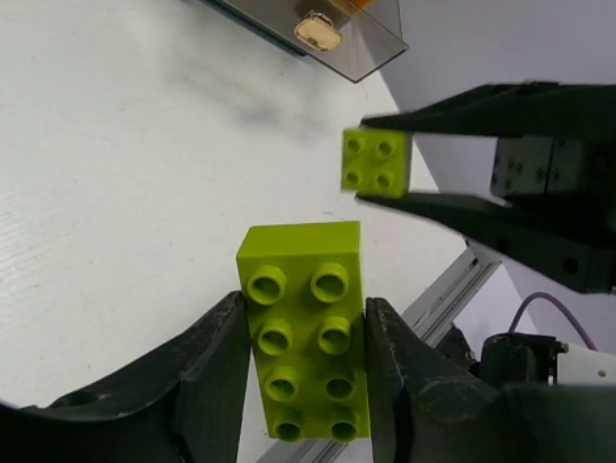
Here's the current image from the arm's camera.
Input: What's the depth to point <282, 152>? A rough figure will do.
Output: 0.53 m
Input: Tell me how far into the scene point <441, 202> sits, measured from the camera. A rough figure will do.
Output: 0.25 m
Input: Estimate the camera's range to point <498, 458>. A rough figure will do.
Output: 0.04 m
Input: Is point <62, 180> in front of point <510, 5>, as seen from the camera? Write 1 for yes and 0 for no.
Output: 1
